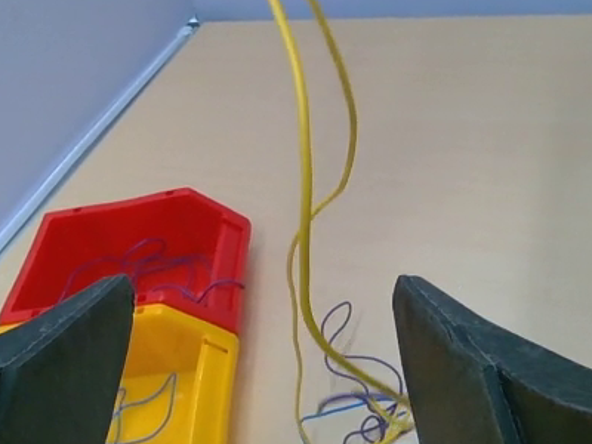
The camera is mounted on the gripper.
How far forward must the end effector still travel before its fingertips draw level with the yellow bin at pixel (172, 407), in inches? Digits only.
3.3
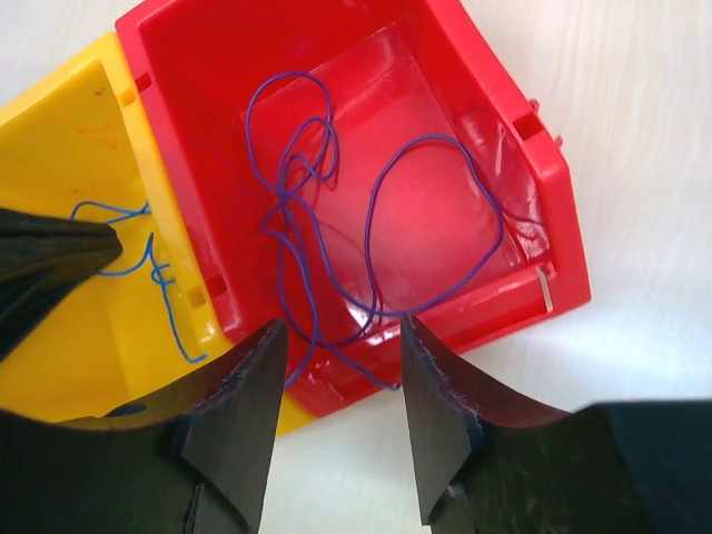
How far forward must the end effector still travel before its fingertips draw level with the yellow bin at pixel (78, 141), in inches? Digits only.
4.3
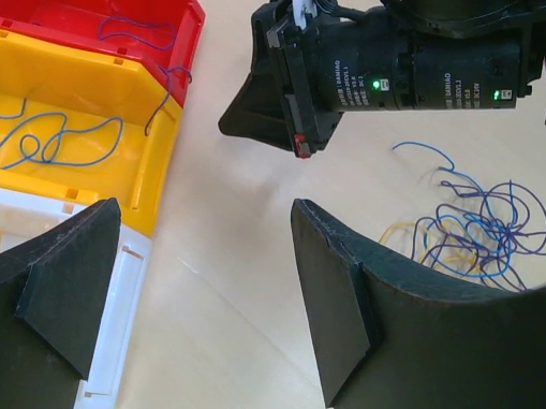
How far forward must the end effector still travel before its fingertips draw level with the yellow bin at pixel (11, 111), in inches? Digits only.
7.3
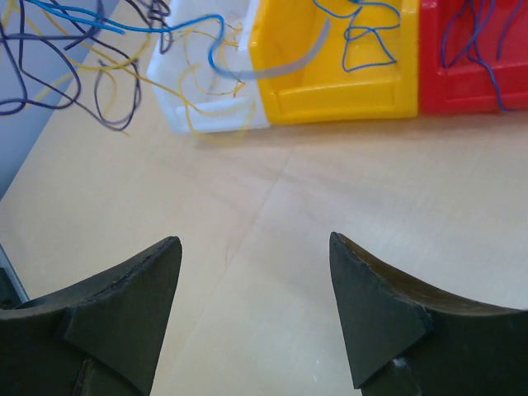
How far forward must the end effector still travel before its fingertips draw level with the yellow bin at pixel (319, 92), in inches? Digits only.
5.5
